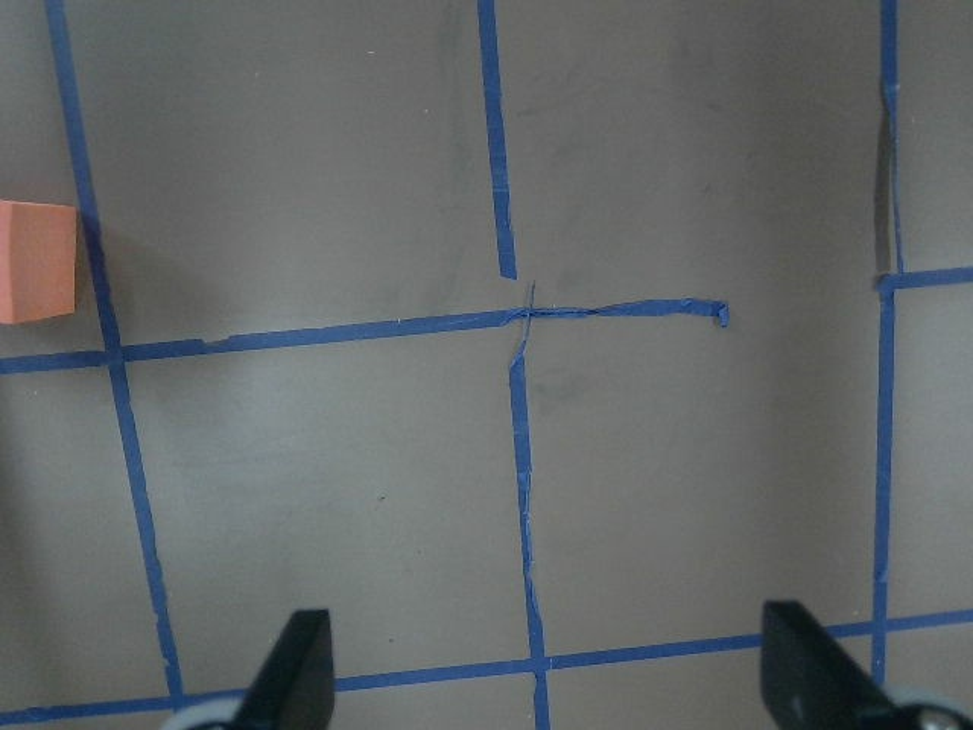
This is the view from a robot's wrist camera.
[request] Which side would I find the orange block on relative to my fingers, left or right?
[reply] left
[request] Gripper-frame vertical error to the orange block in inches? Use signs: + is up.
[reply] +4.2
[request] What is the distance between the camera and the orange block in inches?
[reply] 14.9
